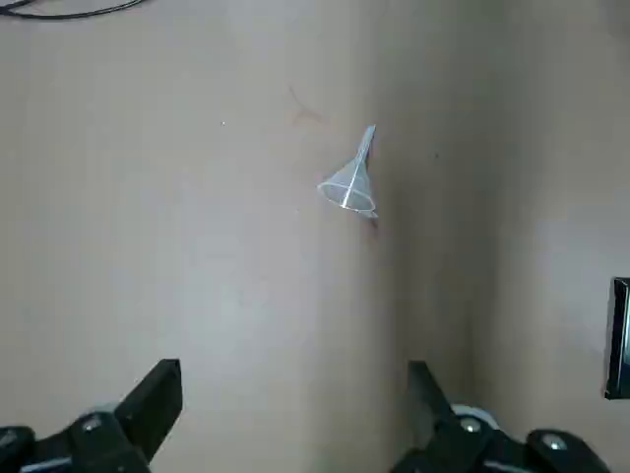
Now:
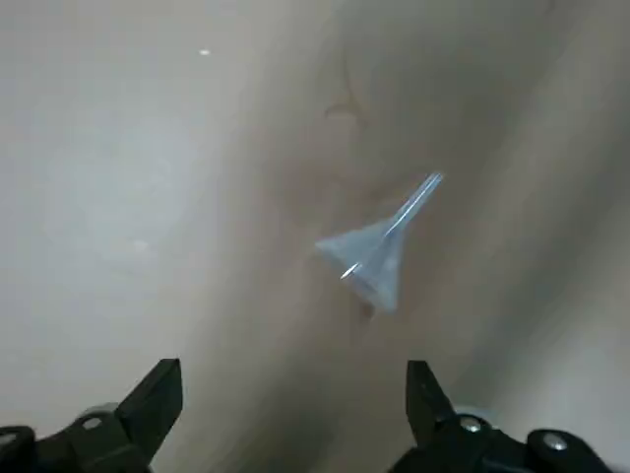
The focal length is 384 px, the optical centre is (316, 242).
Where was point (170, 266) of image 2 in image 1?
[235, 254]
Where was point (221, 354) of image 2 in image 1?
[284, 303]
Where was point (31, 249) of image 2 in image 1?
[156, 271]
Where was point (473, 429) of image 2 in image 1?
on the gripper
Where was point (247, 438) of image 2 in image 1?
[323, 363]
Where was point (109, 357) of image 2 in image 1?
[217, 328]
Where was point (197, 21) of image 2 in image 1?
[207, 113]
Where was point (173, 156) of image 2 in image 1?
[217, 187]
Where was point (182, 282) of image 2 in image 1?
[245, 262]
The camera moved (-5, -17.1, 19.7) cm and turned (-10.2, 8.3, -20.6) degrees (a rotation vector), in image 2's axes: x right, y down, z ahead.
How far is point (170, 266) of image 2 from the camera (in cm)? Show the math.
Same point in image 1: (235, 254)
Lens distortion: small
Without the rotation = (235, 254) rotated by (10.2, -8.3, 20.6) degrees = (187, 144)
Disparity in y = 144 - 266 = -122 px
Pixels from centre = 144 - 242 = -98 px
Depth = (focal length * move down - pixels from centre * move ahead) / disparity = (384 * (-17.1) - (-98) * 19.7) / (-122) = (-6566.4 - (-1930.6)) / (-122) = -4635.8 / (-122) = 38.0 cm
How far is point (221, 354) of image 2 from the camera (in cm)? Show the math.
Same point in image 1: (284, 303)
Lens distortion: small
Without the rotation = (284, 303) rotated by (10.2, -8.3, 20.6) degrees = (221, 211)
Disparity in y = 211 - 354 = -143 px
Pixels from centre = 211 - 242 = -31 px
Depth = (focal length * move down - pixels from centre * move ahead) / disparity = (384 * (-17.1) - (-31) * 19.7) / (-143) = (-6566.4 - (-610.7)) / (-143) = -5955.7 / (-143) = 41.6 cm
